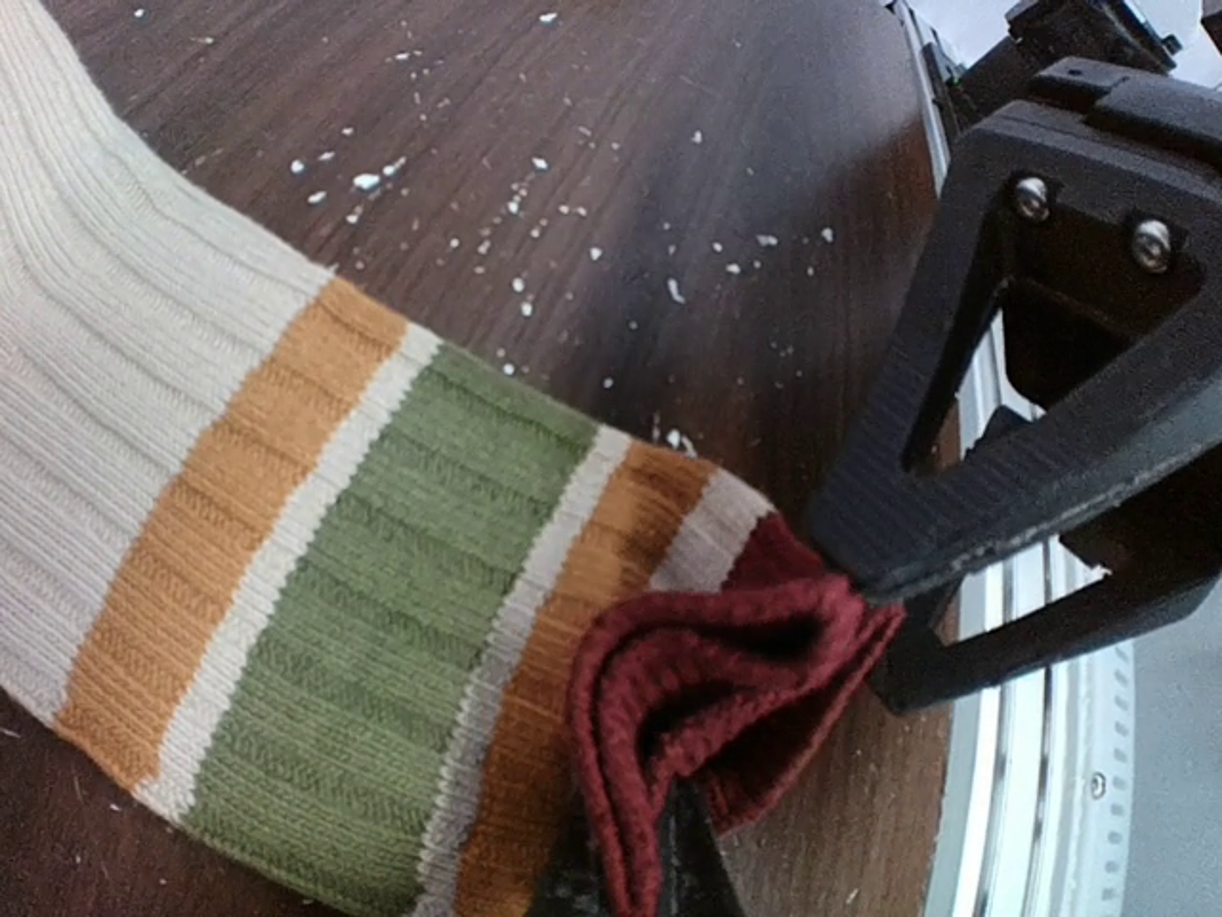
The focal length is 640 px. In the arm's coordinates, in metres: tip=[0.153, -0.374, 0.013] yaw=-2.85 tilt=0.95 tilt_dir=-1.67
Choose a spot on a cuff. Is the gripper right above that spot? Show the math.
Cuff: at (707, 669)
Spot straight below the gripper: (634, 805)
Offset right in the picture ≈ -0.003 m
Offset up in the picture ≈ 0.020 m
Picture right, in the arm's axes = (cos(yaw), sin(yaw)) = (cos(-2.85), sin(-2.85)) = (-0.958, -0.287)
Picture up, in the arm's axes = (-sin(yaw), cos(yaw)) = (0.287, -0.958)
Move = offset right * picture right + offset up * picture up = -0.003 * (-0.958, -0.287) + 0.020 * (0.287, -0.958) = (0.009, -0.018) m
Target = tip + move = (0.153, -0.374) + (0.009, -0.018) = (0.162, -0.392) m
Distance to move = sqrt(0.009^2 + (-0.018)^2) = 0.02012 m
Lined up (within 0.02 m)? 0.02012 >= 0.02, so no
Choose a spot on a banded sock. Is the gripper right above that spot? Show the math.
Banded sock: at (287, 574)
Spot straight below the gripper: (634, 805)
Offset right in the picture ≈ -0.057 m
Offset up in the picture ≈ 0.031 m
Picture right, in the arm's axes = (cos(yaw), sin(yaw)) = (cos(-2.85), sin(-2.85)) = (-0.958, -0.287)
Picture up, in the arm's axes = (-sin(yaw), cos(yaw)) = (0.287, -0.958)
Move = offset right * picture right + offset up * picture up = -0.057 * (-0.958, -0.287) + 0.031 * (0.287, -0.958) = (0.064, -0.013) m
Target = tip + move = (0.153, -0.374) + (0.064, -0.013) = (0.217, -0.387) m
Distance to move = sqrt(0.064^2 + (-0.013)^2) = 0.065 m
Lined up (within 0.02 m)? 0.065 >= 0.02, so no
